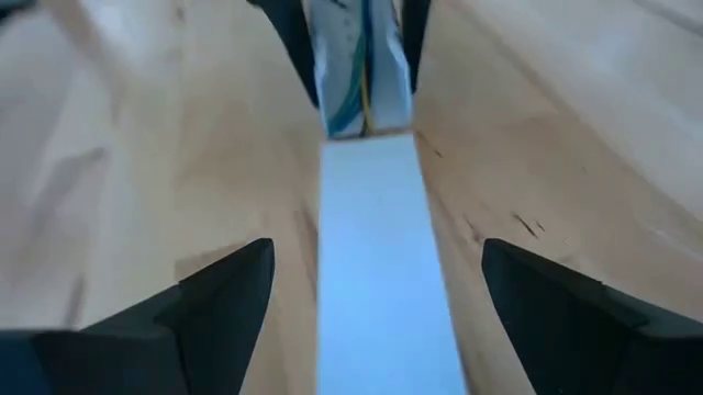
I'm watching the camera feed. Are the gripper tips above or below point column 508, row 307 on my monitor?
Above.
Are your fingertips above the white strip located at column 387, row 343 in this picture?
Yes.
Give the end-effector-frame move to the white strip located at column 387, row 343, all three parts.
Right 0.3 centimetres / down 3.9 centimetres / forward 0.7 centimetres.
